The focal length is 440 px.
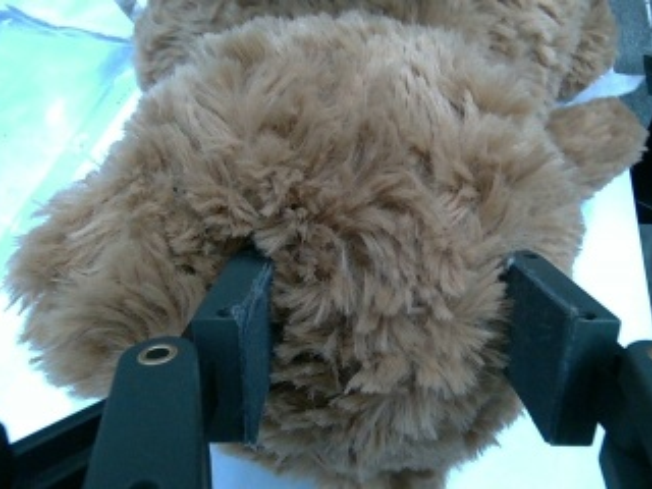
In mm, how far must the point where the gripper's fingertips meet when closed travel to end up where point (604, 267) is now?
141

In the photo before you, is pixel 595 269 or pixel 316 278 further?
pixel 595 269

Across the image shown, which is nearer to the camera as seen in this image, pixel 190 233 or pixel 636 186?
pixel 190 233

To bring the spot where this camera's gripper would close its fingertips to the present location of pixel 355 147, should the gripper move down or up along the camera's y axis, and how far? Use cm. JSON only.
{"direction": "up", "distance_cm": 2.7}

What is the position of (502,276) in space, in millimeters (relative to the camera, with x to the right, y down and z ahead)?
(37, 7, 91)

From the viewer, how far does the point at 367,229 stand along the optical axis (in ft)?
0.286

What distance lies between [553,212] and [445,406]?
4.9cm

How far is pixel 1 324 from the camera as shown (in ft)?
0.621

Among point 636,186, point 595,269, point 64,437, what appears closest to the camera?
point 64,437

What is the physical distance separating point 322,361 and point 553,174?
6.5 cm

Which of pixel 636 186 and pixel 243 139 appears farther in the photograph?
pixel 636 186

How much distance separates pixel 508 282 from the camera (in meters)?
0.091

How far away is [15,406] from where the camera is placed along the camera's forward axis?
17.3 centimetres

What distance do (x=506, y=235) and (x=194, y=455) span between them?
0.072 meters

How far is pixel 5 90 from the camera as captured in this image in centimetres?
25.6

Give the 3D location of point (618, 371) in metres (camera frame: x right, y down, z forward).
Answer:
(0.045, 0.020, 0.066)

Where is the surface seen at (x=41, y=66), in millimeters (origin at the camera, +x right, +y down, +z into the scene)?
(-167, -105, 266)

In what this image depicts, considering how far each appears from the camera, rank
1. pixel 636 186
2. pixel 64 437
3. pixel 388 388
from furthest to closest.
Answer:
pixel 636 186 > pixel 388 388 > pixel 64 437

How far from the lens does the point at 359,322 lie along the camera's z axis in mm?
87

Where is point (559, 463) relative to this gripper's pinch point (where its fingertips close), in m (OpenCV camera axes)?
(0.071, 0.073, 0.045)

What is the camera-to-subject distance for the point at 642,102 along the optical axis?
3.697 ft

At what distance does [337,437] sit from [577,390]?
49 millimetres

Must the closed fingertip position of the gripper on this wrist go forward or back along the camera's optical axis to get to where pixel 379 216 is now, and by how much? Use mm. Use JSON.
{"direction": "back", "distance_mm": 26}

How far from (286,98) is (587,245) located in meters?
0.173

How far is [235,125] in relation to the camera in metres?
0.095

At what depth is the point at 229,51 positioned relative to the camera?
4.13 inches

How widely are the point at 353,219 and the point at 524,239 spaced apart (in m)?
0.038
